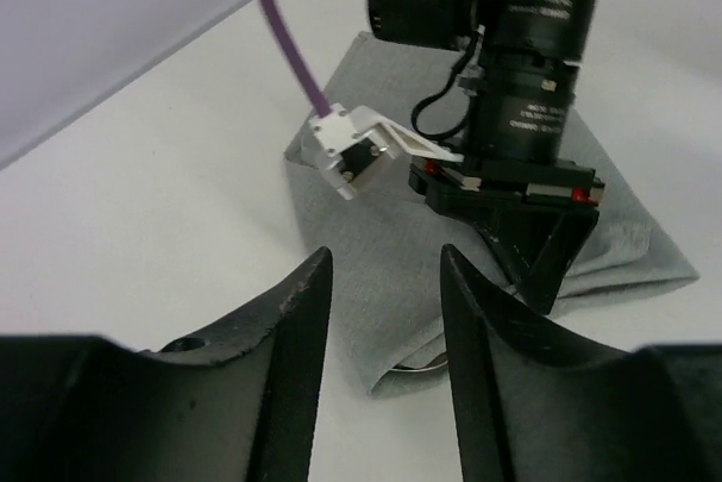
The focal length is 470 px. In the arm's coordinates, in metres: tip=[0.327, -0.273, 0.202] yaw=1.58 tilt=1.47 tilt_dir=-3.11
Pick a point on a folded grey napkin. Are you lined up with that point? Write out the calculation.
Folded grey napkin: pixel (629, 237)
Spot straight below the gripper: (425, 386)
Gap right in the image ≈ 0.142 m
Gap up in the image ≈ 0.083 m
Image right, in the arm's axes = (cos(yaw), sin(yaw)) = (cos(1.58), sin(1.58)) = (-0.009, 1.000)
Image up, in the arm's axes = (-sin(yaw), cos(yaw)) = (-1.000, -0.009)
Move = gap right × image right + gap up × image up = 0.142 × (-0.009, 1.000) + 0.083 × (-1.000, -0.009) = (-0.084, 0.141) m
New position = tip + move = (0.327, -0.273) + (-0.084, 0.141) = (0.243, -0.132) m
Distance to move = √((-0.084)² + 0.141²) = 0.164 m
Lined up (within 0.02 m)? 0.164 ≥ 0.02, so no
